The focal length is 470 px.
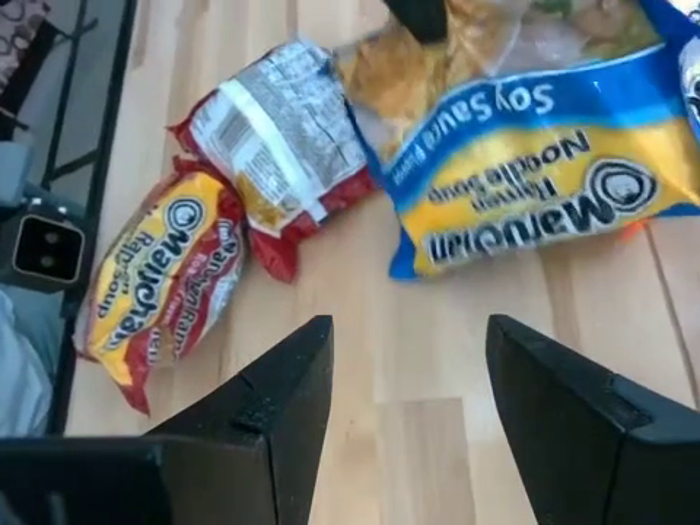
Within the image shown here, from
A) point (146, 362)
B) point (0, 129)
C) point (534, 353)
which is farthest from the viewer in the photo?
point (0, 129)

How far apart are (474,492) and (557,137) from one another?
0.142 meters

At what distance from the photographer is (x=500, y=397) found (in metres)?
0.097

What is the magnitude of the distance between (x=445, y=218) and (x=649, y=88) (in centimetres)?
8.0

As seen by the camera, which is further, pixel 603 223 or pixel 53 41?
pixel 53 41

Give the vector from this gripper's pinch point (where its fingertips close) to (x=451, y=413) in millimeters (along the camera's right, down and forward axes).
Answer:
(28, 48, 97)

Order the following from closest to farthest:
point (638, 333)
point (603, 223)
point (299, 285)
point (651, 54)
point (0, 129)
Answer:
point (651, 54), point (603, 223), point (638, 333), point (299, 285), point (0, 129)

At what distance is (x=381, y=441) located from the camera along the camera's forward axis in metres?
0.217

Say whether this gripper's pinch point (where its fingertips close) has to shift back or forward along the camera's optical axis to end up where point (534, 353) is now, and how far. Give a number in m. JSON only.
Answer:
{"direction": "back", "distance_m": 0.025}

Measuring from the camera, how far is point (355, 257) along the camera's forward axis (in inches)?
10.08

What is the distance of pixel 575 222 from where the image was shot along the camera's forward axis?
0.540 ft

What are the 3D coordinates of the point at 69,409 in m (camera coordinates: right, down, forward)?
(-0.188, 0.098, 0.327)

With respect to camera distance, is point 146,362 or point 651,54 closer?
point 651,54

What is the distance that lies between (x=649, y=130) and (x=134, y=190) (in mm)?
345

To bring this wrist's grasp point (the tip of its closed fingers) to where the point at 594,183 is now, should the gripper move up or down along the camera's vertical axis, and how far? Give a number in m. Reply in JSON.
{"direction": "up", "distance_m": 0.046}

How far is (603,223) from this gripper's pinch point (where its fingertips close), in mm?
94

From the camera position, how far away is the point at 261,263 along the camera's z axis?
0.265 meters

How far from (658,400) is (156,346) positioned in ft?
0.722

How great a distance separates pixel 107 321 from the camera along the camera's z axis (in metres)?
0.251

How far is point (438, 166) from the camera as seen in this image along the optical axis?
6.94 inches

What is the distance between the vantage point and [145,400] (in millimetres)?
234

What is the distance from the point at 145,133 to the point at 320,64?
19.4 centimetres

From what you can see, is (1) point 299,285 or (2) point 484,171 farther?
(1) point 299,285

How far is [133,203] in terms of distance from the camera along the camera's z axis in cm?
36.7

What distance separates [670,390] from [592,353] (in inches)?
1.15

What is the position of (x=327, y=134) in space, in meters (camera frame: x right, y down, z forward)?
(-0.012, -0.068, 0.253)

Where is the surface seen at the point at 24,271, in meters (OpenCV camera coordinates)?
(-0.216, 0.006, 0.326)
